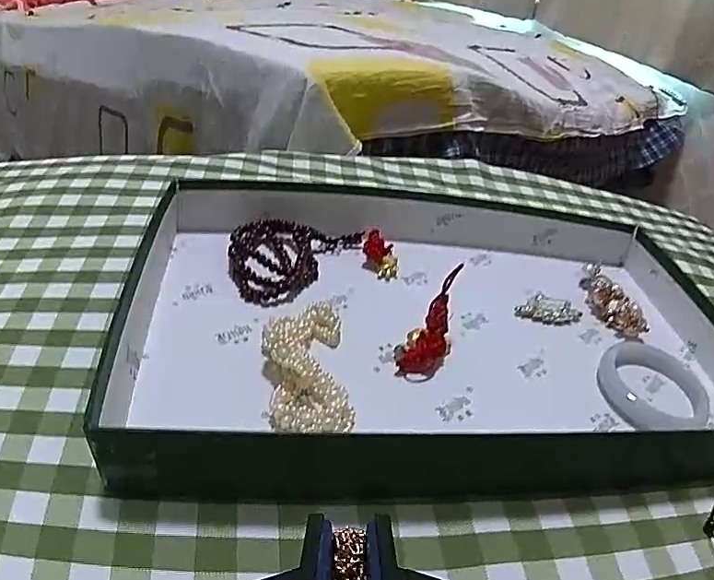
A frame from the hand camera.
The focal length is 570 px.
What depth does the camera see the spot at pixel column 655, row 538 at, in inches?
7.8
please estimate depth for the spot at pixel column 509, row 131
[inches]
32.5
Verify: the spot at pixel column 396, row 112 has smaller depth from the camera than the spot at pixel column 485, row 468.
no
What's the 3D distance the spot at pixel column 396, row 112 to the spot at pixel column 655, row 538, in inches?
20.7
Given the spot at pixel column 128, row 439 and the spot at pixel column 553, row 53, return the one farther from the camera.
spot at pixel column 553, row 53
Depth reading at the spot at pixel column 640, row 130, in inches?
51.9
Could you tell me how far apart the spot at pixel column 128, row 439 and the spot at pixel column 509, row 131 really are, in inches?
30.8
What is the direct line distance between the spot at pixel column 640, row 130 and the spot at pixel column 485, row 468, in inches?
55.5
